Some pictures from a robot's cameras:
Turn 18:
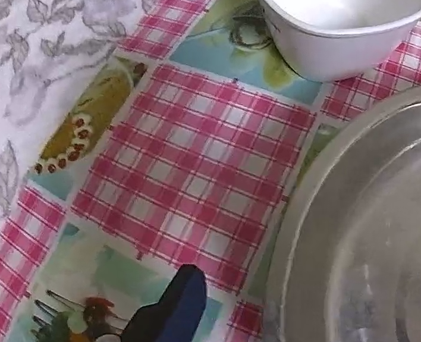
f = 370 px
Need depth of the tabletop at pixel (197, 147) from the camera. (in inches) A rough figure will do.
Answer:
I'd say 9 inches.
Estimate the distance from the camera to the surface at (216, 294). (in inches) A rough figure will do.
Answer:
7 inches from the camera.
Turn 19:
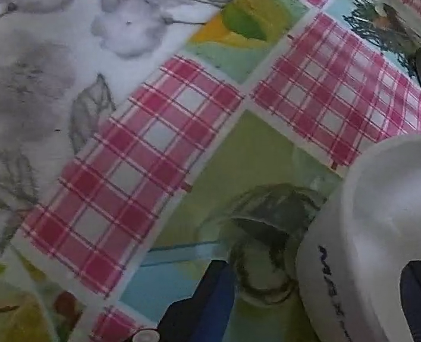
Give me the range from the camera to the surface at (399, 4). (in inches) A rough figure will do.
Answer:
It's roughly 12 inches from the lens.
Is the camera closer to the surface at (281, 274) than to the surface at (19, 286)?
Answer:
nope
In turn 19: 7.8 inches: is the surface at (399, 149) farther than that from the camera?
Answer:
nope
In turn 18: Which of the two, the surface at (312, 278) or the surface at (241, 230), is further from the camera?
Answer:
The surface at (241, 230) is further away.
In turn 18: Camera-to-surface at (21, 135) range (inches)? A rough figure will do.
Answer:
About 10 inches.
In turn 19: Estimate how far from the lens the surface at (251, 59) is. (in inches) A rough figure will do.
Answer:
About 8 inches.
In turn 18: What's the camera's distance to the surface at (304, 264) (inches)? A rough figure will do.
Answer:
Depth: 5 inches.
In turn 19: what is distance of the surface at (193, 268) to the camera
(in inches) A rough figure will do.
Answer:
The camera is 6 inches from the surface at (193, 268).
